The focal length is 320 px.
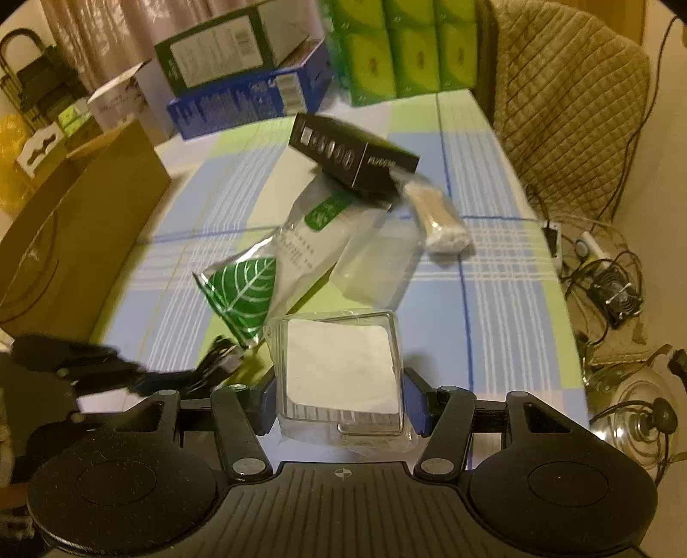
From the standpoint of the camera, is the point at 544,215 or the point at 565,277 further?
the point at 544,215

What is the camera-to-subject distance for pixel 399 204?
31.9 centimetres

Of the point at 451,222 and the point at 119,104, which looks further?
the point at 119,104

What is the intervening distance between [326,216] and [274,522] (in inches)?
10.14

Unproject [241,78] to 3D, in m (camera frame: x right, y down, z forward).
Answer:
(-0.166, -0.359, 0.421)

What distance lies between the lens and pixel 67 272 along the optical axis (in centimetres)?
26.3

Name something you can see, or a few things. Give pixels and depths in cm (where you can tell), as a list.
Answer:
- clear plastic case [378, 265]
- green leaf [257, 283]: 24.7 cm
- cardboard box [77, 232]: 27.3 cm
- cable [607, 410]
- black box [352, 155]: 27.4 cm
- padded chair [566, 107]: 46.4 cm

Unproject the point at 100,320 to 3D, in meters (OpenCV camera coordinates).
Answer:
(-0.296, 0.030, 0.311)

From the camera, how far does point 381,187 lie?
291 millimetres

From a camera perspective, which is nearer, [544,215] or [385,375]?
[385,375]

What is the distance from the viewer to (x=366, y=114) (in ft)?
1.462

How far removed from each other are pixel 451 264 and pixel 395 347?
156 mm

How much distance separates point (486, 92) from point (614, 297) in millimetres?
503

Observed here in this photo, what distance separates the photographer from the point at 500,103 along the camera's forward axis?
1.629 feet

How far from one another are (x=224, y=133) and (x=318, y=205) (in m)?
0.362

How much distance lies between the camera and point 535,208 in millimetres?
641

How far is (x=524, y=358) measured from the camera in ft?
0.691

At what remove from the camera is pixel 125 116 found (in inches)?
18.55
